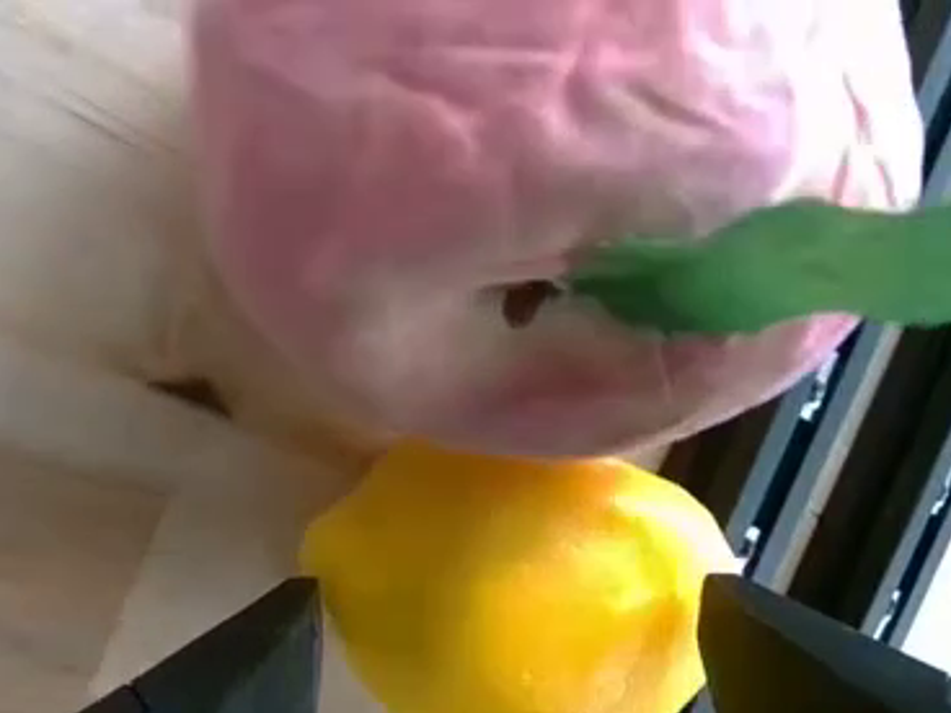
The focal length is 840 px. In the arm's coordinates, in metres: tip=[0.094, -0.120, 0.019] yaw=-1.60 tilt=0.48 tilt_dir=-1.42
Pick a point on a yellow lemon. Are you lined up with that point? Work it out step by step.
Yellow lemon: pixel (512, 634)
Where the gripper would land: (525, 606)
Error right in the image: about -0.006 m
Error up in the image: about 0.001 m
Image right, in the arm's axes = (cos(yaw), sin(yaw)) = (cos(-1.60), sin(-1.60)) = (-0.029, -1.000)
Image up, in the arm's axes = (-sin(yaw), cos(yaw)) = (1.000, -0.029)
Move = error right * image right + error up * image up = -0.006 * (-0.029, -1.000) + 0.001 * (1.000, -0.029) = (0.001, 0.006) m
Goal = tip + move = (0.094, -0.120) + (0.001, 0.006) = (0.095, -0.114) m
Length of the move = sqrt(0.001^2 + 0.006^2) = 0.006 m
Lined up (within 0.02 m)? 0.006 < 0.02, so yes
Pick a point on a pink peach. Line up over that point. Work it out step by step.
Pink peach: pixel (536, 220)
Where the gripper would land: (525, 606)
Error right in the image: about -0.014 m
Error up in the image: about 0.048 m
Image right, in the arm's axes = (cos(yaw), sin(yaw)) = (cos(-1.60), sin(-1.60)) = (-0.029, -1.000)
Image up, in the arm's axes = (-sin(yaw), cos(yaw)) = (1.000, -0.029)
Move = error right * image right + error up * image up = -0.014 * (-0.029, -1.000) + 0.048 * (1.000, -0.029) = (0.048, 0.013) m
Goal = tip + move = (0.094, -0.120) + (0.048, 0.013) = (0.142, -0.107) m
Length of the move = sqrt(0.048^2 + 0.013^2) = 0.050 m
Lined up before moving (within 0.02 m)? 0.050 >= 0.02, so no
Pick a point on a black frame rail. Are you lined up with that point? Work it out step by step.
Black frame rail: pixel (817, 541)
Where the gripper would land: (525, 606)
Error right in the image: about 0.091 m
Error up in the image: about -0.016 m, ignoring height (the point only appears above the landing spot because of the viewpoint)
Image right, in the arm's axes = (cos(yaw), sin(yaw)) = (cos(-1.60), sin(-1.60)) = (-0.029, -1.000)
Image up, in the arm's axes = (-sin(yaw), cos(yaw)) = (1.000, -0.029)
Move = error right * image right + error up * image up = 0.091 * (-0.029, -1.000) + (-0.016) * (1.000, -0.029) = (-0.019, -0.091) m
Goal = tip + move = (0.094, -0.120) + (-0.019, -0.091) = (0.075, -0.211) m
Length of the move = sqrt((-0.019)^2 + (-0.091)^2) = 0.093 m
Lined up (within 0.02 m)? 0.093 >= 0.02, so no
